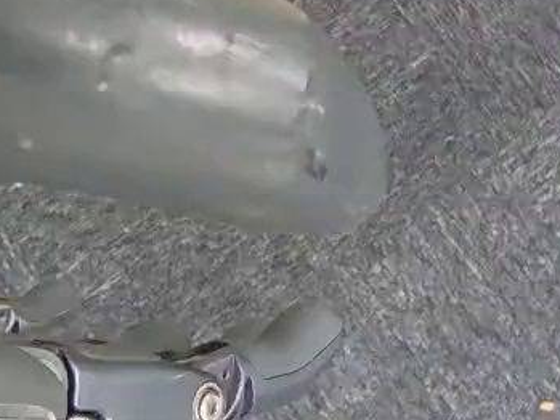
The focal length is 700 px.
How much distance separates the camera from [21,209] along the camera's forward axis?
64.9 centimetres

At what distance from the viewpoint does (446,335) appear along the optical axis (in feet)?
2.536

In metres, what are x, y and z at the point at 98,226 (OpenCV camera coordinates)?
(-0.179, 0.017, 0.672)

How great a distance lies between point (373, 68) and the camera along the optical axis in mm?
765

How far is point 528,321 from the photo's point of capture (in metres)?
0.799

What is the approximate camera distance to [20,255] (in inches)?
25.58

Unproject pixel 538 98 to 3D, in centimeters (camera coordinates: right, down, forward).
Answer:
(28.0, -12.6, 81.7)

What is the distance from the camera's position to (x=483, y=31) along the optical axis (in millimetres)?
804

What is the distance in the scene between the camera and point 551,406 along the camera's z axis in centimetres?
79.9

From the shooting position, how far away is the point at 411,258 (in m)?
0.767

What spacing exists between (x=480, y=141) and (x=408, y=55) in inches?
4.80

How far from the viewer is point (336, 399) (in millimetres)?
738

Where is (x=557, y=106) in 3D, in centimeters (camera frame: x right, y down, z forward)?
(30.2, -11.7, 82.3)
